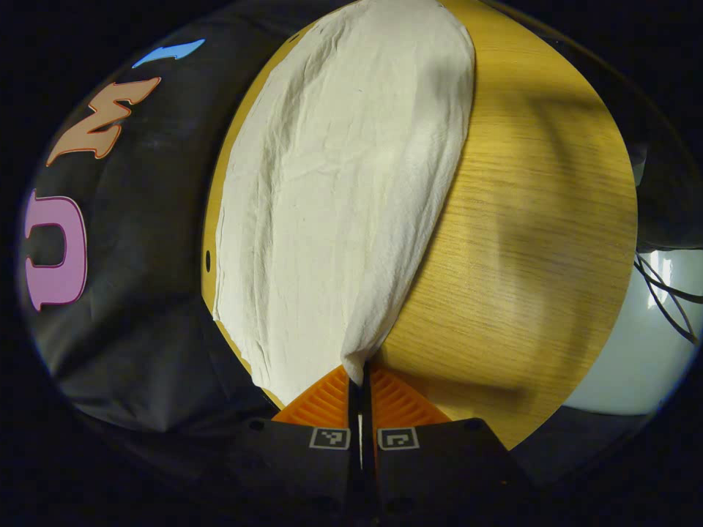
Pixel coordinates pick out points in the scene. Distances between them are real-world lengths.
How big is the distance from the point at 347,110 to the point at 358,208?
0.317 ft

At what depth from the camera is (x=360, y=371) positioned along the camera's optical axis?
0.113 metres

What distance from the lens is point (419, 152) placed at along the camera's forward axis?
0.096m

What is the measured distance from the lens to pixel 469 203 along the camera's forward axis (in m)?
0.089

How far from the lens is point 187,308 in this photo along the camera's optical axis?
1.709ft

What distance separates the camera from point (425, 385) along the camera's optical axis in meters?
0.105

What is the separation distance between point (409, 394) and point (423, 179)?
113mm

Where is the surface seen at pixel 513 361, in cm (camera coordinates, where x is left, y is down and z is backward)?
(-6.9, 4.8, -7.4)

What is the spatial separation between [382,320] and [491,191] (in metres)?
0.087

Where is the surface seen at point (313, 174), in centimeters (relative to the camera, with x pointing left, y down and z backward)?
(2.9, -7.7, -16.5)

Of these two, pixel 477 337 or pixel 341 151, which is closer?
pixel 477 337

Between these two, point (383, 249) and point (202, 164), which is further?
point (202, 164)

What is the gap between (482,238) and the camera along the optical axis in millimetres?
86

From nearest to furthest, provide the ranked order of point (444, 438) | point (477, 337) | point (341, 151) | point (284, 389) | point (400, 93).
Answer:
point (444, 438), point (477, 337), point (400, 93), point (341, 151), point (284, 389)

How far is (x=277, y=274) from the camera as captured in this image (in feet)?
0.654

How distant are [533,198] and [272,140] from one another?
0.777ft

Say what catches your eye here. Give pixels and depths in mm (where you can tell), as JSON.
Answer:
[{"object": "tabletop", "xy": [526, 241], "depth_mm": 73}, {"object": "black cloth wall", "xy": [138, 241]}, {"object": "trousers", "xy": [343, 197], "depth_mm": 142}, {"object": "pale floor", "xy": [627, 352]}]

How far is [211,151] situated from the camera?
1.591 feet
